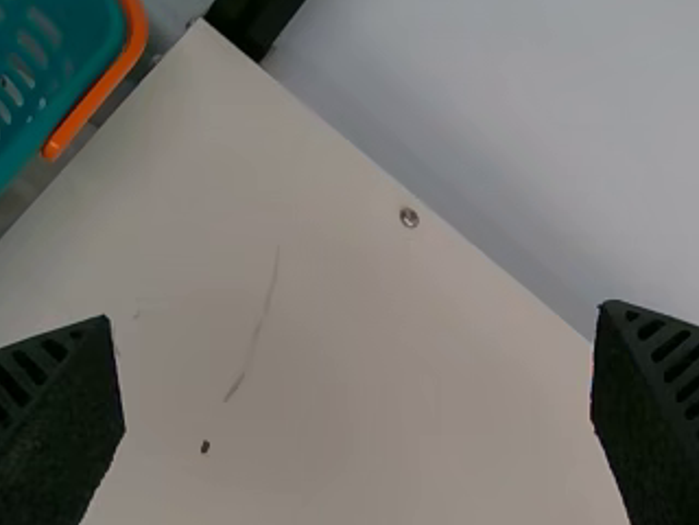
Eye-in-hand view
depth of the spot at column 649, row 160
Measure in cm. Number only.
Answer:
53.2
Which has the larger depth value, the spot at column 501, row 261 or the spot at column 149, row 388?
Answer:
spot at column 501, row 261
What's the z-distance of the spot at column 571, row 502 from the camera (cm)? Number only.
Answer:
52.3
So how far away from us is the spot at column 461, row 154 in this picture (cm)? Number only.
Answer:
58.2
Is the spot at column 134, row 38 more than 20 centimeters from where the picture was taken?
Answer:
yes
Depth of the spot at column 73, row 187 from the viewer (cm)? Number only.
Answer:
43.3
What's the spatial distance between the spot at column 571, row 502 and the spot at column 149, row 388 (cm)? Number only.
Answer:
27.7
Estimate the true distance between the spot at column 461, row 154 and the spot at column 134, row 38. Measure in cm. Number only.
Answer:
24.5
